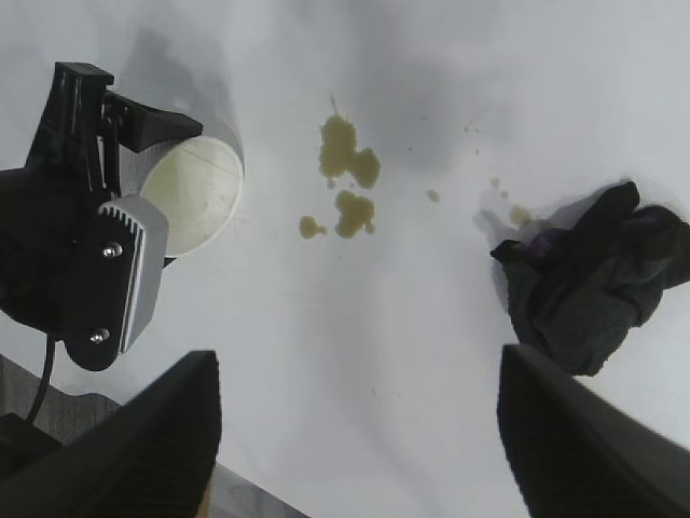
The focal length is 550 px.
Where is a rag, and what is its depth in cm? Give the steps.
Pixel: (593, 281)
Edge pixels: (518, 338), (651, 205)
Apparent span = sqrt((651 - 518)^2 + (338 - 205)^2) = 188 px
Physical span ≈ 9.3 cm
Distance = focal length * physical span / apparent span = 550 * 9.3 / 188 = 27.2 cm
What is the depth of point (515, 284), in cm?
27.6
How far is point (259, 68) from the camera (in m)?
0.369
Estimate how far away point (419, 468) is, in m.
0.367
